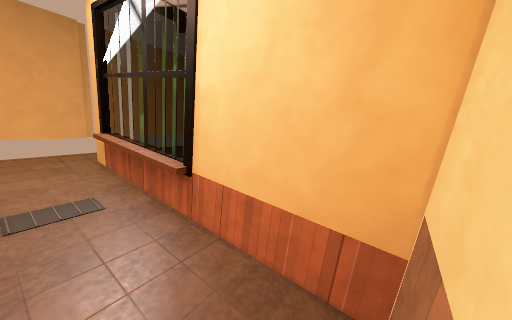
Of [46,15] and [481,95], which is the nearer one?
[481,95]

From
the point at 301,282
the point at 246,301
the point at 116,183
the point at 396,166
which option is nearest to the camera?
the point at 396,166

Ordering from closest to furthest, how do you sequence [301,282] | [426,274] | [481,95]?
[481,95], [426,274], [301,282]

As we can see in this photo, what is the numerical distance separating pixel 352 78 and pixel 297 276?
4.670 feet

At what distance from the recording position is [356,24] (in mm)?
1088

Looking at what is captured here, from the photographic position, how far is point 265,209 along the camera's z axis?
161.3cm

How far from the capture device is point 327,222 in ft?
4.35

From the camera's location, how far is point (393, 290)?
1.15m

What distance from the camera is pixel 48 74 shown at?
15.893 ft

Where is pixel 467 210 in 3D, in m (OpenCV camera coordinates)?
(0.549, 0.131, 0.516)

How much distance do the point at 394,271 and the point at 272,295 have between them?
79.5 centimetres

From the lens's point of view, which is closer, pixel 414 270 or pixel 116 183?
pixel 414 270

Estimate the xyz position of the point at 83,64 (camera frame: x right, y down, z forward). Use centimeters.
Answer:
(-469.9, -260.1, 542.1)

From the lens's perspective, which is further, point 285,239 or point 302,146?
point 285,239

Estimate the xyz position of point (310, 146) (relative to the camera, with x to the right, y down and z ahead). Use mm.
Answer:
(363, -90, 1326)

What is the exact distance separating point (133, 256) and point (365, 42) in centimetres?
219.7

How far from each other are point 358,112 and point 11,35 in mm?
7069

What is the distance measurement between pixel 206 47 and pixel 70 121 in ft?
19.01

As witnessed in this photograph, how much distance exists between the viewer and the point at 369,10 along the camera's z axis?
41.19 inches

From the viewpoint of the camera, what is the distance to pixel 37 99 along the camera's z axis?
4.79m

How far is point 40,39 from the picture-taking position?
181.97 inches

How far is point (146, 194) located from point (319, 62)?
2.62m

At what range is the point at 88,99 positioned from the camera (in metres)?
5.67
